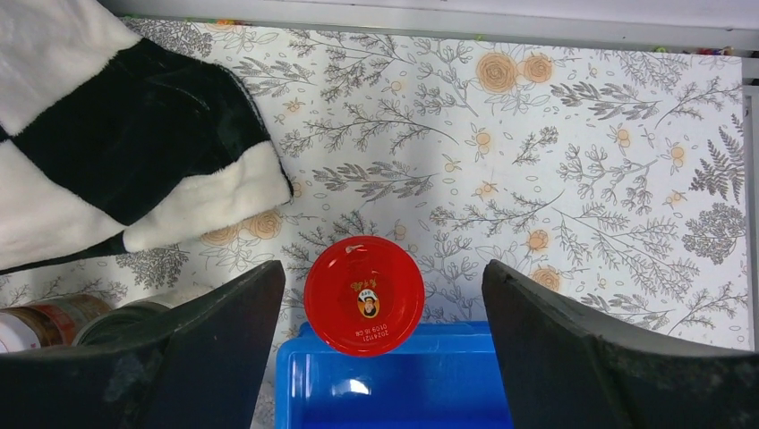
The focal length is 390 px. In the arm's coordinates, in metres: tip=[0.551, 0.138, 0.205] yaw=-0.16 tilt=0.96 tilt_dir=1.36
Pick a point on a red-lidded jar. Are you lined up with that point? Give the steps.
Red-lidded jar: at (364, 285)
Spot straight below the gripper: (373, 261)
Gap right in the image ≈ -0.004 m
Gap up in the image ≈ -0.013 m
Image right, in the arm's axes = (cos(yaw), sin(yaw)) = (cos(-0.16), sin(-0.16)) = (0.987, -0.159)
Image up, in the arm's axes = (-sin(yaw), cos(yaw)) = (0.159, 0.987)
Move = gap right × image right + gap up × image up = -0.004 × (0.987, -0.159) + (-0.013) × (0.159, 0.987) = (-0.006, -0.012) m
Target = tip + move = (0.551, 0.138) + (-0.006, -0.012) = (0.545, 0.126) m
Length of the move = √((-0.006)² + (-0.012)²) = 0.013 m
Lined up (within 0.02 m)? 0.013 < 0.02, so yes
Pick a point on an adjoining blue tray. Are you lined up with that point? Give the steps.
Adjoining blue tray: at (425, 386)
Spot straight below the gripper: (373, 261)
Gap right in the image ≈ 0.053 m
Gap up in the image ≈ -0.114 m
Image right, in the arm's axes = (cos(yaw), sin(yaw)) = (cos(-0.16), sin(-0.16)) = (0.987, -0.159)
Image up, in the arm's axes = (-sin(yaw), cos(yaw)) = (0.159, 0.987)
Move = gap right × image right + gap up × image up = 0.053 × (0.987, -0.159) + (-0.114) × (0.159, 0.987) = (0.034, -0.121) m
Target = tip + move = (0.551, 0.138) + (0.034, -0.121) = (0.585, 0.017) m
Length of the move = √(0.034² + (-0.121)²) = 0.126 m
Lined up (within 0.02 m)? 0.126 ≥ 0.02, so no
